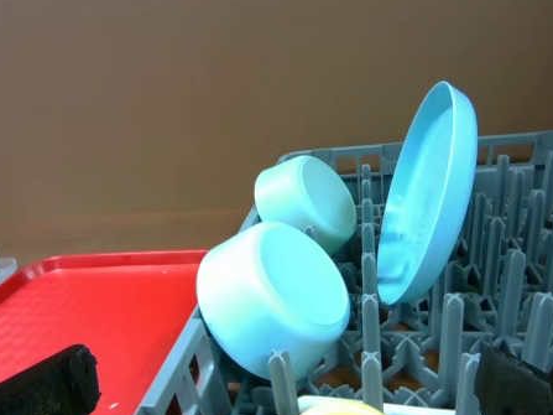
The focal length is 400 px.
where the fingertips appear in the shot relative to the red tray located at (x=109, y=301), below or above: below
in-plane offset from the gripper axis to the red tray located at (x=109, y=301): left 20.6cm, down 20.8cm
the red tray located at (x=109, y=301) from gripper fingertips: 42.5cm
